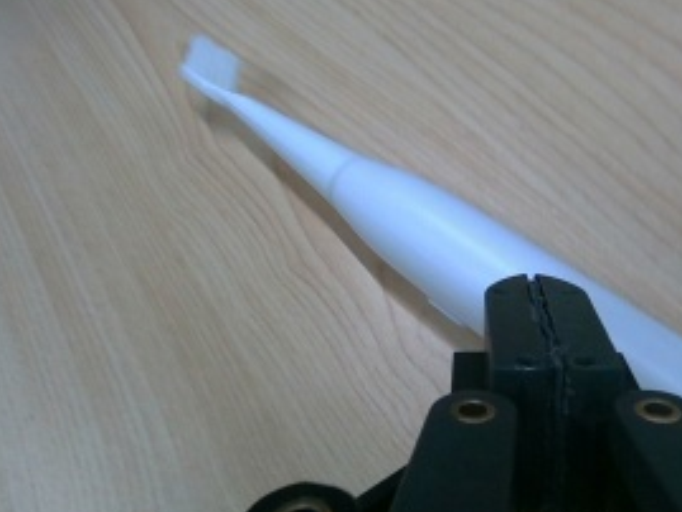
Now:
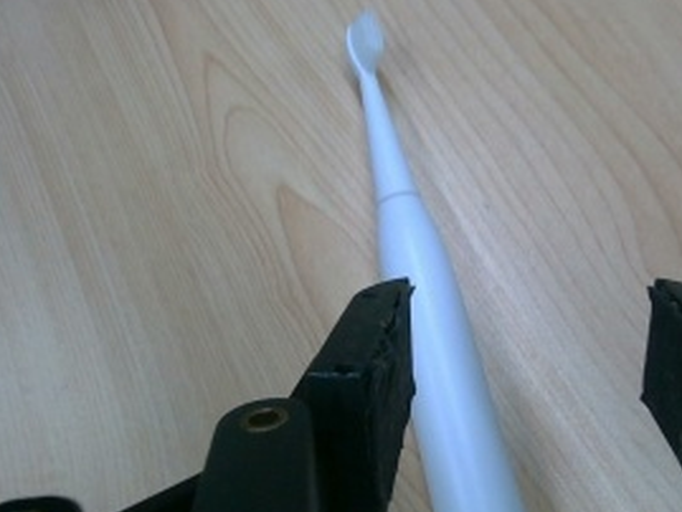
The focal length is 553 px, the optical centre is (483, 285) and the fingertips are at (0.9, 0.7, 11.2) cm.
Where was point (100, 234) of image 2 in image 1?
[71, 239]
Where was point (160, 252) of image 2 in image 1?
[142, 244]
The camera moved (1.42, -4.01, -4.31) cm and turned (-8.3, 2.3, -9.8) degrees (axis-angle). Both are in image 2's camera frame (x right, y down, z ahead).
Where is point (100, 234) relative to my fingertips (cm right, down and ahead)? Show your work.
In image 1: (71, 239)
Lens distortion: small
With the camera's turn undone = (71, 239) rotated by (8.3, -2.3, 9.8) degrees = (43, 77)
Parallax in y = 77 - 234 = -157 px
Pixels from centre = 77 - 285 = -208 px
Depth = (focal length * move down - pixels from centre * move ahead) / parallax = (553 * (-4.01) - (-208) * (-4.31)) / (-157) = (-2217.53 - 896.48) / (-157) = -3114.01 / (-157) = 19.8 cm
Right of the camera = (x - centre x) * depth / focal length = (100 - 483) * 19.8 / 553 = -13.7 cm
Down from the camera = (y - centre y) * depth / focal length = (234 - 285) * 19.8 / 553 = -1.8 cm
Offset = (right, down, depth) - fingertips = (-13.7, -1.8, 19.8) - (0.9, 0.7, 11.2) = (-14.6, -2.5, 8.6) cm
Between the fingers? no
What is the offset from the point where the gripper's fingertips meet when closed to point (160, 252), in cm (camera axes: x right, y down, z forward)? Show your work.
In image 1: (142, 244)
Lens distortion: small
With the camera's turn undone = (142, 244) rotated by (8.3, -2.3, 9.8) degrees = (120, 97)
Parallax in y = 97 - 252 = -155 px
Pixels from centre = 97 - 285 = -188 px
Depth = (focal length * move down - pixels from centre * move ahead) / parallax = (553 * (-4.01) - (-188) * (-4.31)) / (-155) = (-2217.53 - 810.28) / (-155) = -3027.81 / (-155) = 19.5 cm
Right of the camera = (x - centre x) * depth / focal length = (160 - 483) * 19.5 / 553 = -11.4 cm
Down from the camera = (y - centre y) * depth / focal length = (252 - 285) * 19.5 / 553 = -1.2 cm
Offset = (right, down, depth) - fingertips = (-11.4, -1.2, 19.5) - (0.9, 0.7, 11.2) = (-12.3, -1.9, 8.3) cm
Between the fingers? no
